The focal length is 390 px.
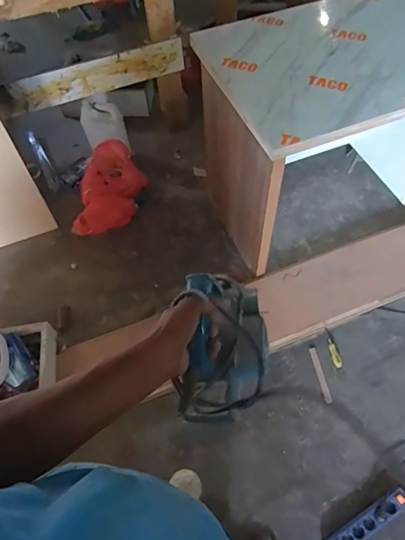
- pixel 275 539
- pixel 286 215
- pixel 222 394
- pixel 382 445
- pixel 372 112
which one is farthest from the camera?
pixel 286 215

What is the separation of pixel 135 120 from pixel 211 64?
1100 mm

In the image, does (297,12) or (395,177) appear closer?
(297,12)

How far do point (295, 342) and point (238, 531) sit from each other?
2.132ft

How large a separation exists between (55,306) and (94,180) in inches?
25.20

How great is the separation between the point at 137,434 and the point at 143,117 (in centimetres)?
168.7

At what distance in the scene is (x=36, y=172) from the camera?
2.04 m

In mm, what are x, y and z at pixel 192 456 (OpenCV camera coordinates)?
(-34, 640, 1328)

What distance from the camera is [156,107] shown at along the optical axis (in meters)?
2.21

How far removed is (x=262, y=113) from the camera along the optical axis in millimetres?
1072

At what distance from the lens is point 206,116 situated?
161.8 centimetres

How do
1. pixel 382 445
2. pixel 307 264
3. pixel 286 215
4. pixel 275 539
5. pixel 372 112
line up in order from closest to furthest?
1. pixel 372 112
2. pixel 275 539
3. pixel 382 445
4. pixel 307 264
5. pixel 286 215

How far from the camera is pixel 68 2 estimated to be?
1.59 m

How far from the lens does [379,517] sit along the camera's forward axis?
1.17 meters

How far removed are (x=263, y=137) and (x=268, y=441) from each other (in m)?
0.97

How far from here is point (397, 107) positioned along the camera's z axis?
1.08 meters

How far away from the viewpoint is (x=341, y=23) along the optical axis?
1.33 metres

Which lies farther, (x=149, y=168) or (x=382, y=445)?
(x=149, y=168)

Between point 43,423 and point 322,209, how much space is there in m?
1.73

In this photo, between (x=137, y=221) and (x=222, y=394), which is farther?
(x=137, y=221)

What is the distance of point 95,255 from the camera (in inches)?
68.95

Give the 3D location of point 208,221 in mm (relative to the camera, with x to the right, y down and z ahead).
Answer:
(29, -231, 1863)

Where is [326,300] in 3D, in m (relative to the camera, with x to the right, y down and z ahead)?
(0.491, 0.120, 1.532)
